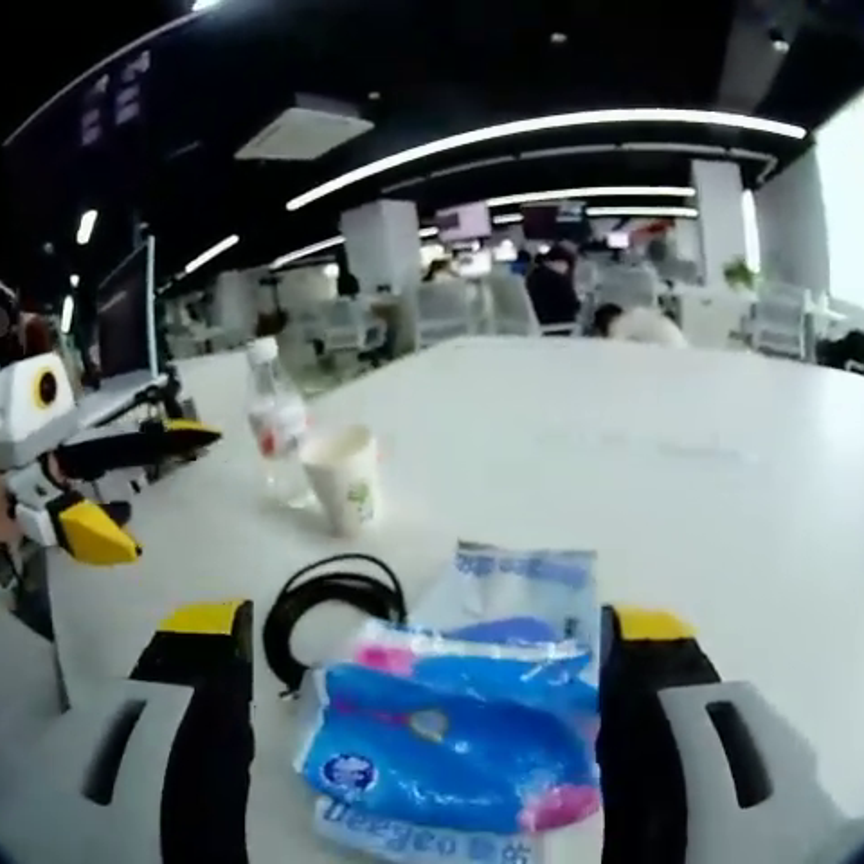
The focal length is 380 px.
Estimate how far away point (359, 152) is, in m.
3.622
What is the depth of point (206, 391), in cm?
177.0
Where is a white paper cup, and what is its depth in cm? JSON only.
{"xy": [355, 504], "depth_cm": 31.6}
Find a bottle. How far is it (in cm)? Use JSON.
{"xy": [279, 418], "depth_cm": 34.8}
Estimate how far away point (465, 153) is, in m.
4.188
